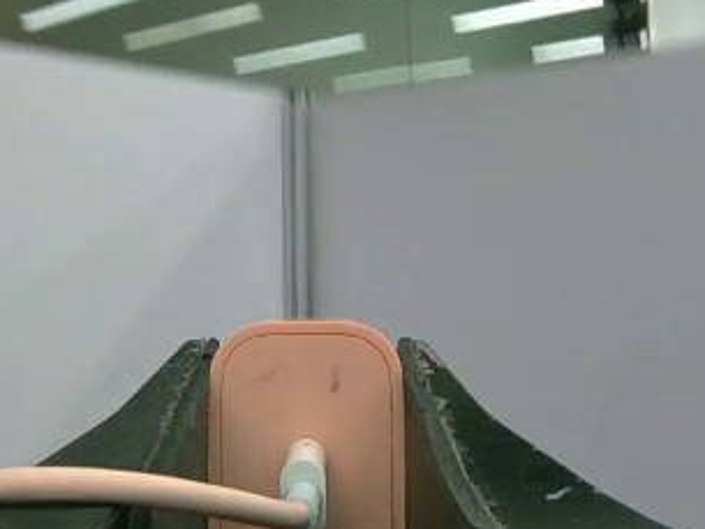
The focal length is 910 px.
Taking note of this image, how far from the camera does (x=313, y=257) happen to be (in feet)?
3.897

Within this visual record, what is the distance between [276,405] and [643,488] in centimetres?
89.9

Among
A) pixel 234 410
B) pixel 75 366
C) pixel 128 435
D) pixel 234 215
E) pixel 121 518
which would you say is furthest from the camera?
pixel 234 215

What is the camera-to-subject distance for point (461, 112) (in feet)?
3.476

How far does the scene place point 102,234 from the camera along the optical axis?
958mm

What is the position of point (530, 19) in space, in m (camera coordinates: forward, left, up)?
(2.736, -0.533, 0.739)

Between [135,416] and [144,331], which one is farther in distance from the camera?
[144,331]

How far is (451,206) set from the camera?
1.070 metres

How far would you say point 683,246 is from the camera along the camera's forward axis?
923 millimetres

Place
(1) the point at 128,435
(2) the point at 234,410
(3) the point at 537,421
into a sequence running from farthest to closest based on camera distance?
(3) the point at 537,421
(2) the point at 234,410
(1) the point at 128,435

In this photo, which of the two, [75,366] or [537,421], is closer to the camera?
[75,366]

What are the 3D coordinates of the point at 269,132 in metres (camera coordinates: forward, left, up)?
(1.139, 0.107, 0.167)

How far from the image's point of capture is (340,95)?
1.161m

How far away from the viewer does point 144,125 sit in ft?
3.252

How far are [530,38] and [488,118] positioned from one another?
1798mm

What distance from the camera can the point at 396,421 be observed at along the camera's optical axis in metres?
0.126

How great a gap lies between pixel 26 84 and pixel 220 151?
263mm

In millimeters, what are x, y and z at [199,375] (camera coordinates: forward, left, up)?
(124, 21, -15)

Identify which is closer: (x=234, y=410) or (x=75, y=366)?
(x=234, y=410)

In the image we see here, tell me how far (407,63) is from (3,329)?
159.9cm

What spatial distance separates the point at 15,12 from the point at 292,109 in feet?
2.034

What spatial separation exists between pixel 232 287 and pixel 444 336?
263 millimetres

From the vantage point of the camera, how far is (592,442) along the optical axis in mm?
976
